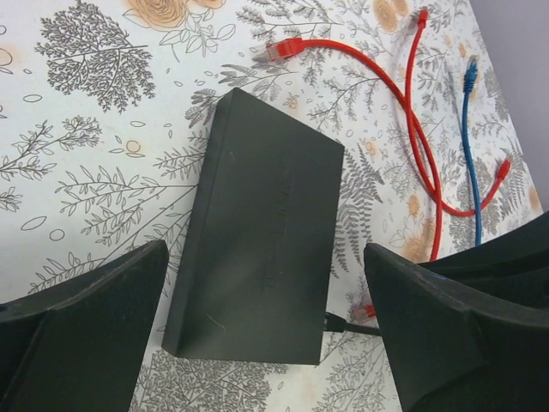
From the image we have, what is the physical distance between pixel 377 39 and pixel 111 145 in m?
0.296

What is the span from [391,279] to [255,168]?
117 mm

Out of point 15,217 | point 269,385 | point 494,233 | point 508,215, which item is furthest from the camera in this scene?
point 508,215

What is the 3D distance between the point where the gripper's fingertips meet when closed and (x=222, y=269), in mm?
48

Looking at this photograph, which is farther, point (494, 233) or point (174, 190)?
point (494, 233)

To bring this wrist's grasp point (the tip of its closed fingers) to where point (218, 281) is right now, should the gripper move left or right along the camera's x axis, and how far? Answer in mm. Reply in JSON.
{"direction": "left", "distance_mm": 26}

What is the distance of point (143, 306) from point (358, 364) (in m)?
0.214

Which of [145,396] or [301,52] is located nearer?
[145,396]

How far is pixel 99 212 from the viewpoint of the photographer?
17.9 cm

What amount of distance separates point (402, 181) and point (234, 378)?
0.246m

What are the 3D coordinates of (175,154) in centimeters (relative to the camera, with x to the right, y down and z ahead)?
(-5.7, -3.3, 20.8)

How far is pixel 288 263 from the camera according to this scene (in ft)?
0.707

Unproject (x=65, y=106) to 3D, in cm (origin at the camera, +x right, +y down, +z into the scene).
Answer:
(-10.7, -5.4, 17.6)

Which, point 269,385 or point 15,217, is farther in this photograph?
point 269,385

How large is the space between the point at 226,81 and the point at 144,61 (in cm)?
5.6

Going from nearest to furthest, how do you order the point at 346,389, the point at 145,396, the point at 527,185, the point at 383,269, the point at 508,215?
the point at 383,269 < the point at 145,396 < the point at 346,389 < the point at 508,215 < the point at 527,185

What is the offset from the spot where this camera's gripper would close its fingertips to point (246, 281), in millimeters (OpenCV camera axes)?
(-11, 24, 47)

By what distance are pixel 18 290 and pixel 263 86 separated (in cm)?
20.0

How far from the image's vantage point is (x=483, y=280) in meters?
0.198

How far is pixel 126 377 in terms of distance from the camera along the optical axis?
10.9cm

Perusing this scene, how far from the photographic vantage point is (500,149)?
1.629ft

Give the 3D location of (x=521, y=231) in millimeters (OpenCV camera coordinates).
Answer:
(141, 12, 185)

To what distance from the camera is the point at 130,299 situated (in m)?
0.112

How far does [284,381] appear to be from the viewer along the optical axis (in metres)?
0.231

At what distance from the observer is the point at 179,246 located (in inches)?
7.94

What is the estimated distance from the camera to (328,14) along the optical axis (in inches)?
12.14

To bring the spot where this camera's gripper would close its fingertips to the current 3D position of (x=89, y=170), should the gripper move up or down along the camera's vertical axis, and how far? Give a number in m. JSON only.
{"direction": "up", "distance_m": 0.039}
